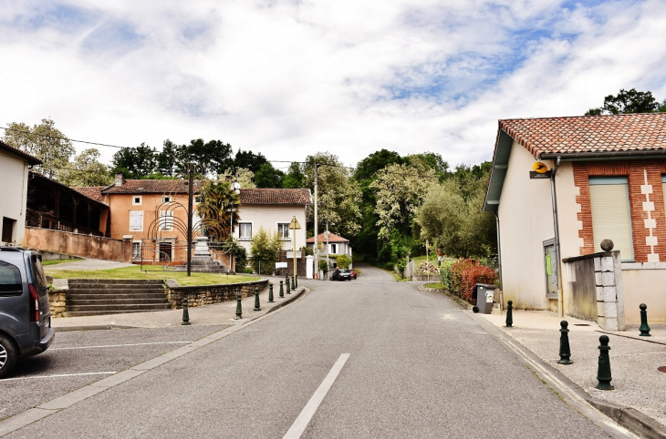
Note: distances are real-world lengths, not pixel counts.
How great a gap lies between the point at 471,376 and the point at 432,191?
31.8 m

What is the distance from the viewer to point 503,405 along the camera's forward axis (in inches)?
238

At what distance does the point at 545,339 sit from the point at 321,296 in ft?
46.9

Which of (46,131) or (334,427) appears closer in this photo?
(334,427)

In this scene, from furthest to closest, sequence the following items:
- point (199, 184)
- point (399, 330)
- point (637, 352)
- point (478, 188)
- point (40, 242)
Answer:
point (199, 184) > point (478, 188) > point (40, 242) > point (399, 330) > point (637, 352)

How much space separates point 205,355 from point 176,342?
6.98ft

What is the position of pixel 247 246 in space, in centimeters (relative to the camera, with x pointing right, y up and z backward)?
(-812, -256, -4956)

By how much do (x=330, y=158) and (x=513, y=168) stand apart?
171ft

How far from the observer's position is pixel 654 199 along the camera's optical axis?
50.1 ft

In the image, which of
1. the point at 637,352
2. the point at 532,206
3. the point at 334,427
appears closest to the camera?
the point at 334,427

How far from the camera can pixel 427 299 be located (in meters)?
24.1

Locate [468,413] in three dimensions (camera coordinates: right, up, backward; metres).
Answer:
(1.49, -2.13, -5.71)

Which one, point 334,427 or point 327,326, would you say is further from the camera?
point 327,326

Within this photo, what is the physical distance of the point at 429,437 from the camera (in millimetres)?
4883

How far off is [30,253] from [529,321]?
1271 centimetres

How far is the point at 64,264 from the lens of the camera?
84.8ft

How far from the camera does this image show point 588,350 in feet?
31.6

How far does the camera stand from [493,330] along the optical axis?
1341 centimetres

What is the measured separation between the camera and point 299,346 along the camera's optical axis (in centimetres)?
1039

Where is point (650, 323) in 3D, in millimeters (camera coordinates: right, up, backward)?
(8117, -2667, -13297)

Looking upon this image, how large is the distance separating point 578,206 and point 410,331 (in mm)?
6925

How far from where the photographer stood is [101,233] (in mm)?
46125

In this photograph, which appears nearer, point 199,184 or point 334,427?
point 334,427
